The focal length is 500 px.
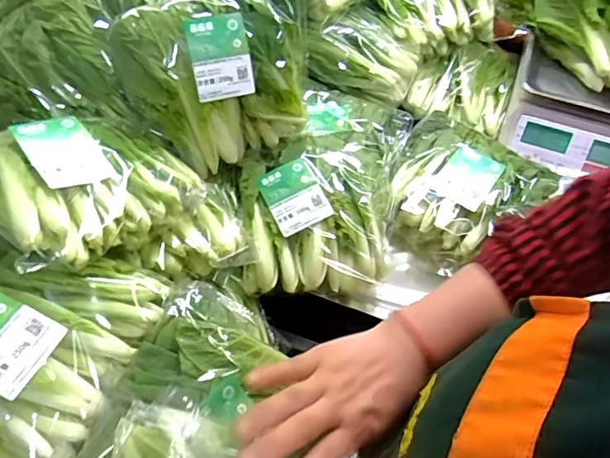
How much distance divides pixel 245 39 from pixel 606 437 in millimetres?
451

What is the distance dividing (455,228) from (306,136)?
0.202 meters

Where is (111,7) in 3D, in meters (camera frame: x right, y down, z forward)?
(-0.221, -0.253, 0.568)

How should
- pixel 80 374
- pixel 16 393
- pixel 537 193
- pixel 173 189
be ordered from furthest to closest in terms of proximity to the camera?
pixel 537 193
pixel 173 189
pixel 80 374
pixel 16 393

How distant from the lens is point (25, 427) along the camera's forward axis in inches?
14.28

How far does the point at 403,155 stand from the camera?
2.126 feet

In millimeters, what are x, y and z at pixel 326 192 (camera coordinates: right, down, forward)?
(24, -40, 549)

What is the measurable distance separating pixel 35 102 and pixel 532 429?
581mm

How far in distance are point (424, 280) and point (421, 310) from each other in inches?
7.73

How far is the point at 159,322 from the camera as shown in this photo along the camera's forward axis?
16.50 inches

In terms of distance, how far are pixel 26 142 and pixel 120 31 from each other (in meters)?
0.137

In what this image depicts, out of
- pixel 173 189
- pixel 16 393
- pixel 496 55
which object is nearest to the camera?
pixel 16 393

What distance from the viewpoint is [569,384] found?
0.222m

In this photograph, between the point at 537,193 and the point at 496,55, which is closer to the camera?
the point at 537,193

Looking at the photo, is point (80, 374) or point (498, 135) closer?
point (80, 374)

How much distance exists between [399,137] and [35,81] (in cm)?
44.1

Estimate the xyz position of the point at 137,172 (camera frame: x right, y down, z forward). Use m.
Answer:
(-0.157, -0.053, 0.468)

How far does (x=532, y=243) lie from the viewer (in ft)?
1.266

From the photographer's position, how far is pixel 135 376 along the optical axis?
0.391m

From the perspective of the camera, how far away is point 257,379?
0.344 m

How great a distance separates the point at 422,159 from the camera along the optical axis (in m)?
0.616

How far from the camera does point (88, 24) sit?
0.563m
